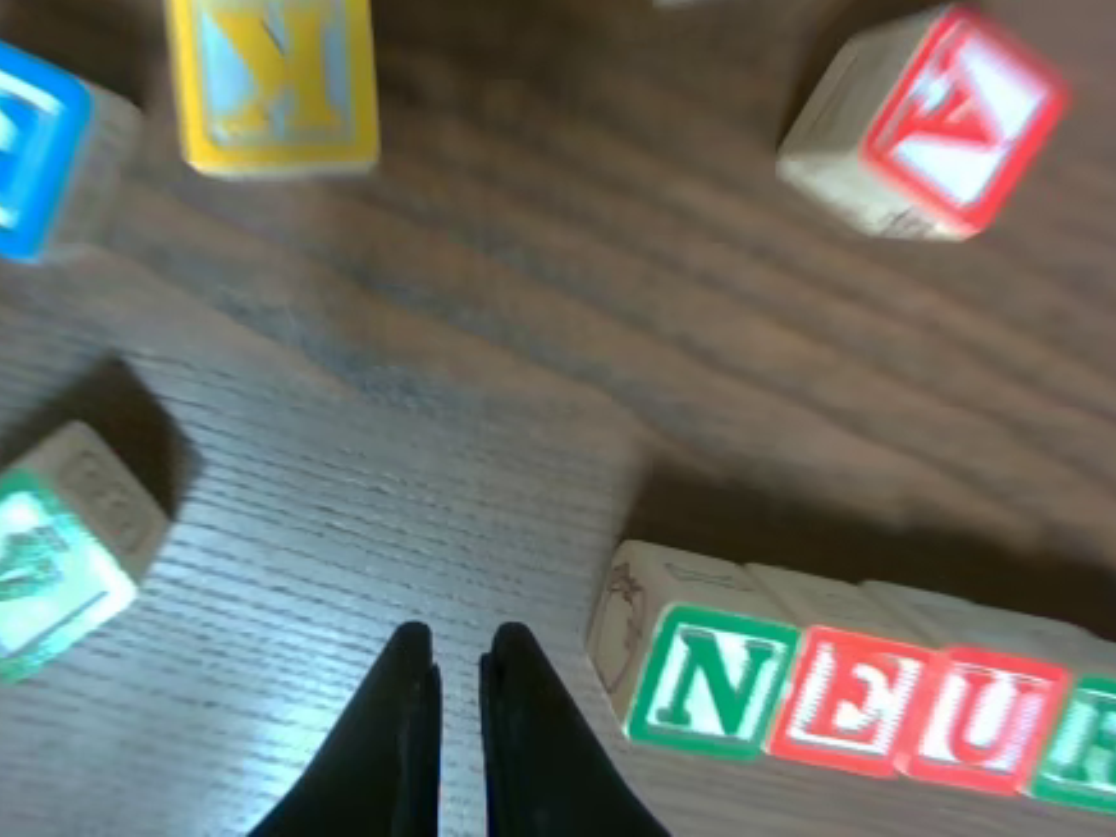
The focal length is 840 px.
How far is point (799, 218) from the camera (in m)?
0.174
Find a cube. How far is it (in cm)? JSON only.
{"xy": [922, 129], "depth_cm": 14.2}
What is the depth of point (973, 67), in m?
0.140
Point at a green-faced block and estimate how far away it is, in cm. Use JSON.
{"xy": [723, 653], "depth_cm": 15.7}
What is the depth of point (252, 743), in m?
0.185
